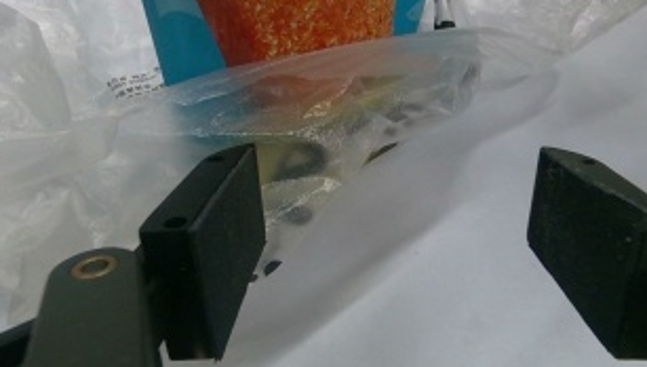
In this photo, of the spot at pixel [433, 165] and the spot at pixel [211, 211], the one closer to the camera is the spot at pixel [211, 211].
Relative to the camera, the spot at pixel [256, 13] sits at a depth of 15.0 centimetres.
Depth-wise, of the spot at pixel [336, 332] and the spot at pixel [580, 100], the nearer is the spot at pixel [336, 332].
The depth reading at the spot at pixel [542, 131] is 23.9 centimetres.
